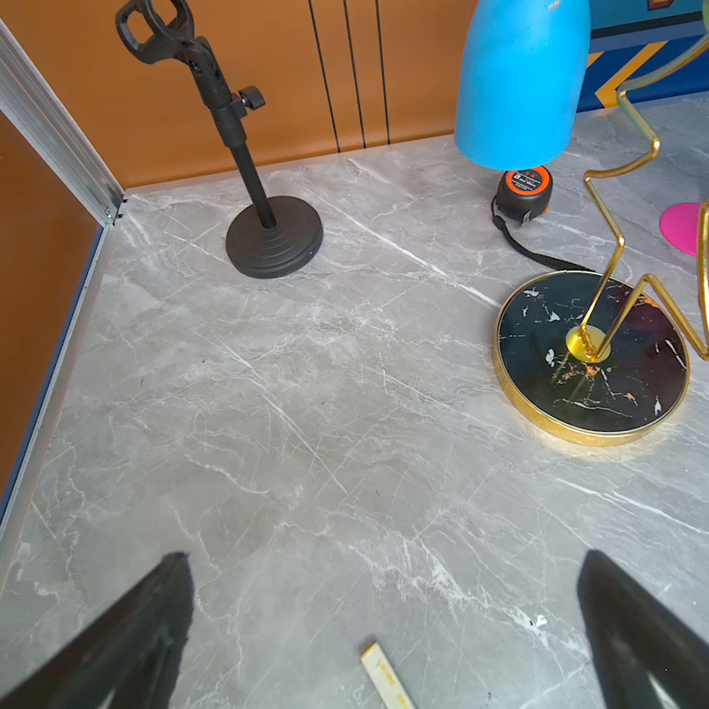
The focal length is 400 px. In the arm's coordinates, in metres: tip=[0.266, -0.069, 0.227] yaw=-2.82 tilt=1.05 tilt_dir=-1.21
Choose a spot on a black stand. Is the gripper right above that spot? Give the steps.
Black stand: pixel (276, 230)
Going straight down, the gripper lands at: (411, 608)
Error right in the picture ≈ -0.140 m
Error up in the picture ≈ 0.336 m
Picture right, in the arm's axes = (cos(yaw), sin(yaw)) = (cos(-2.82), sin(-2.82)) = (-0.949, -0.316)
Picture up, in the arm's axes = (-sin(yaw), cos(yaw)) = (0.316, -0.949)
Move = error right · picture right + error up · picture up = -0.140 · (-0.949, -0.316) + 0.336 · (0.316, -0.949) = (0.239, -0.275) m
Target = tip + move = (0.266, -0.069) + (0.239, -0.275) = (0.505, -0.344) m
Length of the move = √(0.239² + (-0.275)²) = 0.364 m
Lined up (within 0.02 m)? 0.364 ≥ 0.02, so no
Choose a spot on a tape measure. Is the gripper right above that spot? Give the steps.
Tape measure: pixel (524, 185)
Going straight down, the gripper lands at: (411, 608)
Error right in the picture ≈ 0.131 m
Error up in the picture ≈ 0.357 m
Picture right, in the arm's axes = (cos(yaw), sin(yaw)) = (cos(-2.82), sin(-2.82)) = (-0.949, -0.316)
Picture up, in the arm's axes = (-sin(yaw), cos(yaw)) = (0.316, -0.949)
Move = error right · picture right + error up · picture up = 0.131 · (-0.949, -0.316) + 0.357 · (0.316, -0.949) = (-0.012, -0.380) m
Target = tip + move = (0.266, -0.069) + (-0.012, -0.380) = (0.254, -0.449) m
Length of the move = √((-0.012)² + (-0.380)²) = 0.380 m
Lined up (within 0.02 m)? 0.380 ≥ 0.02, so no
